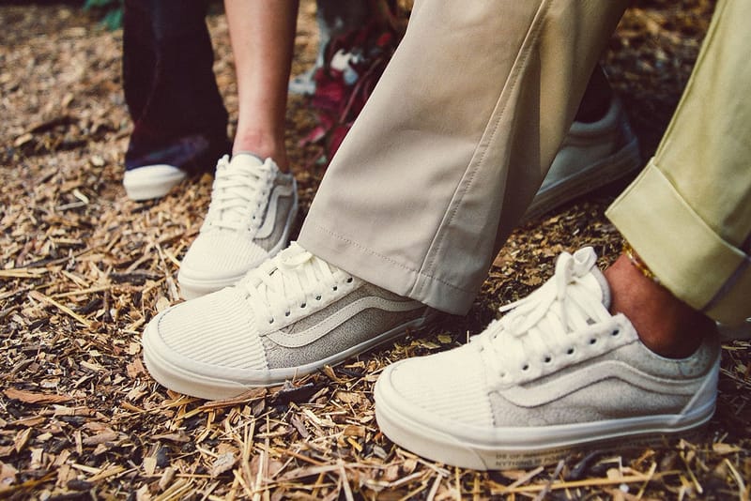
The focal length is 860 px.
Can you estimate how long the white sneaker @ column 546, row 383 is? Report lengths in millimetres. Roughly is fine.
259

Not the length, the width: how wide is the white sneaker @ column 546, row 383? Report lengths in millimetres. Roughly is fine.
124

Tell me how wide the sneaker toe cap @ column 206, row 345 is. Report lengths in millimetres. Roughly is fine.
100

